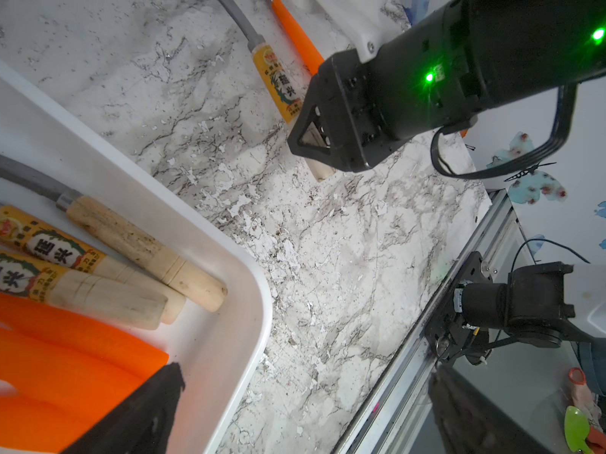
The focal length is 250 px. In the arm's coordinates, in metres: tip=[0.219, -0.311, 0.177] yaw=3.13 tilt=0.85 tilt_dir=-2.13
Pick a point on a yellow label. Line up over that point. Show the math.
Yellow label: at (14, 227)
Spot straight below the gripper: (209, 326)
Error right in the picture ≈ -0.132 m
Error up in the picture ≈ 0.067 m
Picture right, in the arm's axes = (cos(yaw), sin(yaw)) = (cos(3.13), sin(3.13)) = (-1.000, 0.012)
Picture up, in the arm's axes = (-sin(yaw), cos(yaw)) = (-0.012, -1.000)
Move = error right × picture right + error up × picture up = -0.132 × (-1.000, 0.012) + 0.067 × (-0.012, -1.000) = (0.131, -0.069) m
New position = tip + move = (0.219, -0.311) + (0.131, -0.069) = (0.350, -0.380) m
Distance to move = √(0.131² + (-0.069)²) = 0.148 m
Lined up before moving (within 0.02 m)? 0.148 ≥ 0.02, so no
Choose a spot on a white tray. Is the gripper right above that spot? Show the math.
White tray: at (59, 152)
Spot straight below the gripper: (209, 326)
Error right in the picture ≈ -0.124 m
Error up in the picture ≈ 0.130 m
Picture right, in the arm's axes = (cos(yaw), sin(yaw)) = (cos(3.13), sin(3.13)) = (-1.000, 0.012)
Picture up, in the arm's axes = (-sin(yaw), cos(yaw)) = (-0.012, -1.000)
Move = error right × picture right + error up × picture up = -0.124 × (-1.000, 0.012) + 0.130 × (-0.012, -1.000) = (0.122, -0.131) m
New position = tip + move = (0.219, -0.311) + (0.122, -0.131) = (0.341, -0.442) m
Distance to move = √(0.122² + (-0.131)²) = 0.179 m
Lined up (within 0.02 m)? 0.179 ≥ 0.02, so no
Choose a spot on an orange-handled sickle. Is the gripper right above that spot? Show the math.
Orange-handled sickle: at (289, 21)
Spot straight below the gripper: (209, 326)
Error right in the picture ≈ 0.062 m
Error up in the picture ≈ 0.334 m
Picture right, in the arm's axes = (cos(yaw), sin(yaw)) = (cos(3.13), sin(3.13)) = (-1.000, 0.012)
Picture up, in the arm's axes = (-sin(yaw), cos(yaw)) = (-0.012, -1.000)
Move = error right × picture right + error up × picture up = 0.062 × (-1.000, 0.012) + 0.334 × (-0.012, -1.000) = (-0.066, -0.333) m
New position = tip + move = (0.219, -0.311) + (-0.066, -0.333) = (0.153, -0.644) m
Distance to move = √((-0.066)² + (-0.333)²) = 0.339 m
Lined up (within 0.02 m)? 0.339 ≥ 0.02, so no
